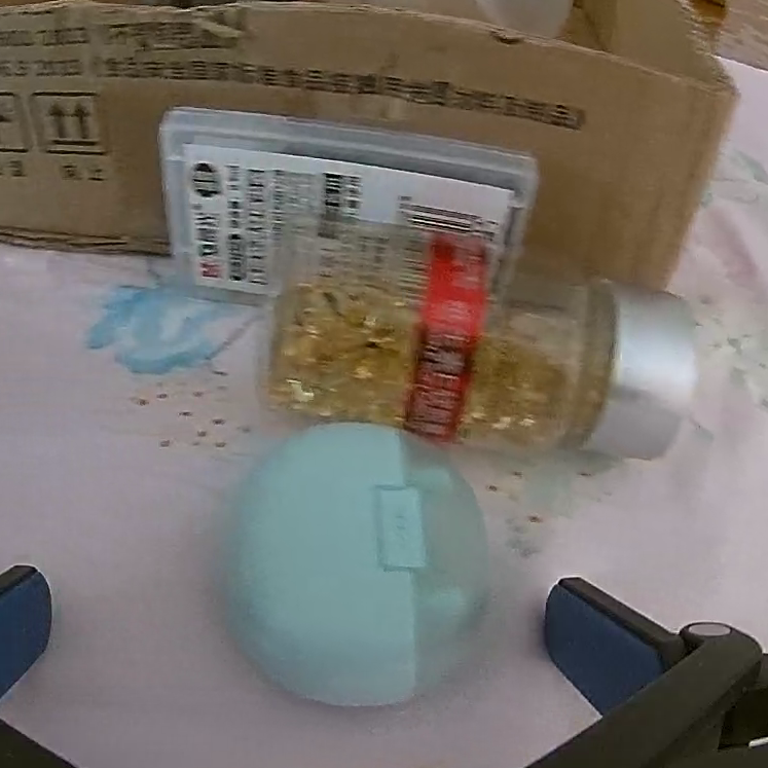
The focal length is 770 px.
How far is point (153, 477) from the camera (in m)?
0.170
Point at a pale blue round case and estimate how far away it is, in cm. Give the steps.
Pixel: (357, 544)
Edge pixels: (231, 551), (486, 580)
Apparent span = sqrt((486 - 231)**2 + (580 - 551)**2) = 257 px
Actual span ~ 4.8 cm
Depth = focal length * actual span / apparent span = 770 * 4.8 / 257 = 14.4 cm
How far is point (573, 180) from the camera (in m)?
0.167
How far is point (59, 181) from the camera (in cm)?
20.0
